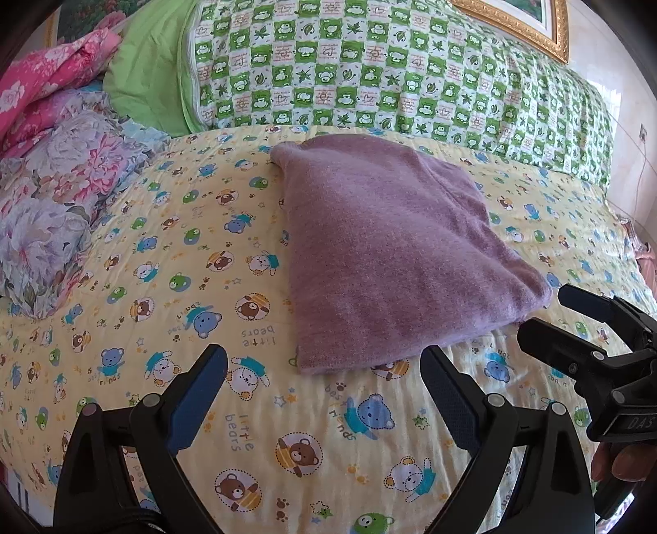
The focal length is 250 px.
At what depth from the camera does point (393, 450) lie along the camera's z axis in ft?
0.489

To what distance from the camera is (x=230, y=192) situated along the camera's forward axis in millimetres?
347

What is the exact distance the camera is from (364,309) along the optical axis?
188 mm

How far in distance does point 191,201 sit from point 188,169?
93 mm

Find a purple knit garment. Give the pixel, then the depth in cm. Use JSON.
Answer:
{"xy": [390, 250], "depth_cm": 19.7}

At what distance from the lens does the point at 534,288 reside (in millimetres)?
187

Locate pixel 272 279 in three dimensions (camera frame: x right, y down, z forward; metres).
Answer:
(-0.054, 0.005, 0.259)

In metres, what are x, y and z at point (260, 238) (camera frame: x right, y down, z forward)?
(-0.077, -0.045, 0.300)

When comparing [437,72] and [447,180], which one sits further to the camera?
[437,72]

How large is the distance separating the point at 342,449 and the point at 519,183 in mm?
580

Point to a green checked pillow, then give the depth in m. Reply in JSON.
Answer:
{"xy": [369, 74], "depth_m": 0.369}

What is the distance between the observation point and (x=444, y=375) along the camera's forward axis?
0.085 metres

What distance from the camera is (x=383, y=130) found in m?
0.462

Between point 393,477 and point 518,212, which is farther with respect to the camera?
point 518,212

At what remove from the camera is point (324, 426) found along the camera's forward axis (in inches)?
6.44

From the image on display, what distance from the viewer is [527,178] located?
1.388 ft

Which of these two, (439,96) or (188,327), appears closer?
(188,327)

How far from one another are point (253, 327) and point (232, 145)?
370 mm

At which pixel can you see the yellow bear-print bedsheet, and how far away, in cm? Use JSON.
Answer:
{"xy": [164, 255], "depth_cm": 27.6}

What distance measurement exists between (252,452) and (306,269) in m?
0.151
